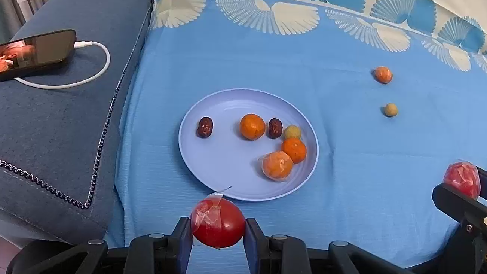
Work out how far the small round fruit at pixel <251, 125> is from the camera's viewpoint. Use cm.
39.3
Planning a pinch grasp: is the small round fruit at pixel <251, 125> narrower than the 8 centimetres finger gap? True or false?
True.
In the actual world, the small ball fruit at pixel <293, 131> is how far from the small round fruit at pixel <251, 125> (cm)?
6.4
